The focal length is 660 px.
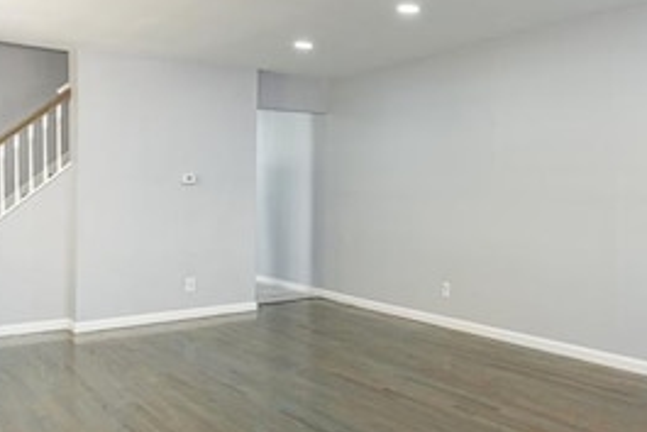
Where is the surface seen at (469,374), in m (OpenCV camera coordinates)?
(1.06, 1.13, 4.66)

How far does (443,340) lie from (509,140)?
1829mm

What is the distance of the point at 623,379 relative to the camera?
4.28m

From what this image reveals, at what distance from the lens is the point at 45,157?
7.10m

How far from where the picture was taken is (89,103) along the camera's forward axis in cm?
679

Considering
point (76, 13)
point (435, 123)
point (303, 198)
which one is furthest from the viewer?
point (303, 198)

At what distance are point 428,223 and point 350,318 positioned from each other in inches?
50.3

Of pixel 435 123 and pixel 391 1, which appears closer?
pixel 391 1

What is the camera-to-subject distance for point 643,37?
13.9 feet

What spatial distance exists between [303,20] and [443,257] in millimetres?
2526

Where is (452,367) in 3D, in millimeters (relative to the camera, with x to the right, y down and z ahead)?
(982, 1118, 4879)

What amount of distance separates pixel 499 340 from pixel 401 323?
1219mm

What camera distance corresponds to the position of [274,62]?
23.0 ft

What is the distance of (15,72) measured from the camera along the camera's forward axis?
27.3ft

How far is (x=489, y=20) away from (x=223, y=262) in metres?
3.92

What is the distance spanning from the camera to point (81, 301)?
22.3 feet

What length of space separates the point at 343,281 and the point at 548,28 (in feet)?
13.0

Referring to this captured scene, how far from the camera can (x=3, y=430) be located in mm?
4230

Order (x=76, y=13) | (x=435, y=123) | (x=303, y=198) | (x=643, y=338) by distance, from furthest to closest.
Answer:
(x=303, y=198), (x=435, y=123), (x=76, y=13), (x=643, y=338)

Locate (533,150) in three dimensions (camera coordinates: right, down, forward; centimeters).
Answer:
(175, -54, 526)

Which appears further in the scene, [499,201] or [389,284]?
[389,284]

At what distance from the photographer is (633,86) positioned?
435 cm
